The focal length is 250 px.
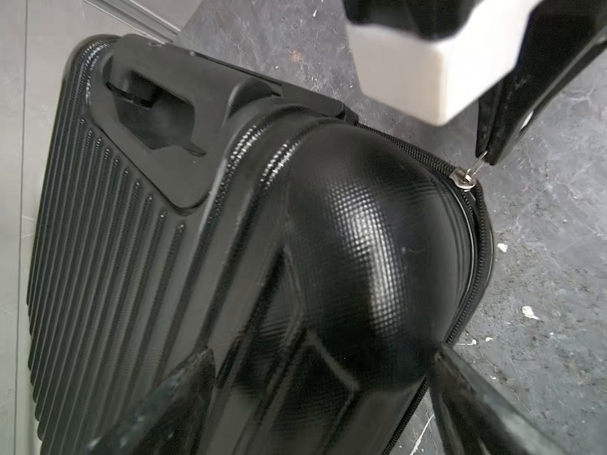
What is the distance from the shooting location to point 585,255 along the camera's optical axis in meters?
0.179

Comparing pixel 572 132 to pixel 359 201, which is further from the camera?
pixel 572 132

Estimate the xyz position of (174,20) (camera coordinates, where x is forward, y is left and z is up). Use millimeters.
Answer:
(600, 297, 452)

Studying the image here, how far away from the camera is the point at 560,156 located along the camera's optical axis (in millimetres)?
188

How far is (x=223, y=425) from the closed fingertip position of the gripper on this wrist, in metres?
0.048

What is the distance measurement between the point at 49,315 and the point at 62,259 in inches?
2.39

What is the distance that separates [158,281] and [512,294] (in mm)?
263

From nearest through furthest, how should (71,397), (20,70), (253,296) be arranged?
1. (253,296)
2. (71,397)
3. (20,70)

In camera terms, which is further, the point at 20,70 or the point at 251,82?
the point at 20,70

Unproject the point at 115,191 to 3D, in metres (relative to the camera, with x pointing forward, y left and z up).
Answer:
(0.177, 0.124, 0.022)

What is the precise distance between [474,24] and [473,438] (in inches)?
3.59

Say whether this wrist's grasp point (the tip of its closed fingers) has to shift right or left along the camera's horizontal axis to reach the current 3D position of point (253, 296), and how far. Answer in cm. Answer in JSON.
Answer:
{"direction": "left", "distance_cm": 2.5}

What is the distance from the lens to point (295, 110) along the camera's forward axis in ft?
0.369

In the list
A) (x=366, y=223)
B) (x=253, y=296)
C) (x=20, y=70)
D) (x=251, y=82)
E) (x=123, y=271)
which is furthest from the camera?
(x=20, y=70)

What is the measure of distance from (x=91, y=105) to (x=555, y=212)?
1.217 ft

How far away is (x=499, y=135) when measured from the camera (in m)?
0.117

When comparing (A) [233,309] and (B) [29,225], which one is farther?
(B) [29,225]

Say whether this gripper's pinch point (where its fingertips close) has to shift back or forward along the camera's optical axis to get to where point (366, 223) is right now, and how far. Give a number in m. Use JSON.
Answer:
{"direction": "back", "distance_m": 0.018}

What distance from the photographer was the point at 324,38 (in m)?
0.336

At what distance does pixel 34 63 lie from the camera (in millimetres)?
472

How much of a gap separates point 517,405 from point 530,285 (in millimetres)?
94

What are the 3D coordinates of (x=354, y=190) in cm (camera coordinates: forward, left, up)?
(8.1, -1.7, 1.1)

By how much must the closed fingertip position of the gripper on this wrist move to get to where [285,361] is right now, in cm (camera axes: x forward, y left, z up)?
(-0.5, 1.3, 0.3)

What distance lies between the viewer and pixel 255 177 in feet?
0.326

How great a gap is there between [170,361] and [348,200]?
119 millimetres

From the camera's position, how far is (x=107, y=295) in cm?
18.2

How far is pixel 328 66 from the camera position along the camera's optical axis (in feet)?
1.085
